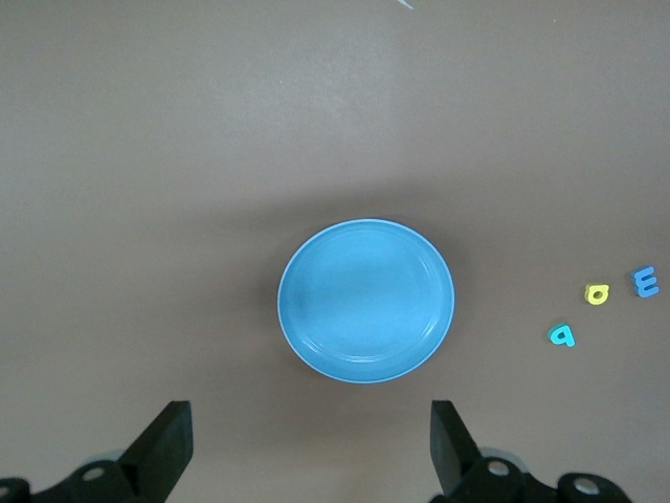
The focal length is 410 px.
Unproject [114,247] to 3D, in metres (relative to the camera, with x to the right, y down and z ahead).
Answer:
(-0.250, -0.009, 0.452)

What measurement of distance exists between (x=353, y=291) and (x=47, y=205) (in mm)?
348

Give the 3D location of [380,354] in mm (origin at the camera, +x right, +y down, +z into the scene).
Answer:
(51, 118, 487)

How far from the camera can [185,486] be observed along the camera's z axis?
537 millimetres

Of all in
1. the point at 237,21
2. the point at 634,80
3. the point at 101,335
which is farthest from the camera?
the point at 101,335

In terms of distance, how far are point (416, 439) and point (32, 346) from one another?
0.49 meters

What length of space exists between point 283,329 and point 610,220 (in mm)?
395

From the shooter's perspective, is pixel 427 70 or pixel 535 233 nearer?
pixel 427 70

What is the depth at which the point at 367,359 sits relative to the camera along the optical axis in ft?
1.60

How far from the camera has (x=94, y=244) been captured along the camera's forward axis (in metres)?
0.45

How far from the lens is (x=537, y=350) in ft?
1.65

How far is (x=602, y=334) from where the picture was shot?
50.1cm

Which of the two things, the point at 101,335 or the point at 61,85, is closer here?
the point at 61,85

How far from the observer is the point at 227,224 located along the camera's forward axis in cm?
44.9

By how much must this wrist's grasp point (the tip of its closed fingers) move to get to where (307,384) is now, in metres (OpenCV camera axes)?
(-0.028, 0.097, 0.339)

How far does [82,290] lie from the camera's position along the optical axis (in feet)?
1.52

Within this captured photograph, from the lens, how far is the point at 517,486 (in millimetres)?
97

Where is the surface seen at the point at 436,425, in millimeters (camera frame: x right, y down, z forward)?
(34, 58, 139)

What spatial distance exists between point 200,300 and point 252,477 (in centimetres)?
25.6

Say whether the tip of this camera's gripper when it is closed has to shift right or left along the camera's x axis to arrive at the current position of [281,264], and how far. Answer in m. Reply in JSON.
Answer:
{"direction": "left", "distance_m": 0.055}

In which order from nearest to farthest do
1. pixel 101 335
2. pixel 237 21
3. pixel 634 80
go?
pixel 237 21
pixel 634 80
pixel 101 335

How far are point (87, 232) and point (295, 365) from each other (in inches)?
11.07

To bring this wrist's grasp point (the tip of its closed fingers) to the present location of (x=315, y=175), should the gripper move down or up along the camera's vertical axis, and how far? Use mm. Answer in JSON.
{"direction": "up", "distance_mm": 149}

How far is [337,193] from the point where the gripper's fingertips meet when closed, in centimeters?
31.0

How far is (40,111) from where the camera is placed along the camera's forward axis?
16.23 inches

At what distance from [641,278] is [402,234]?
0.965 feet
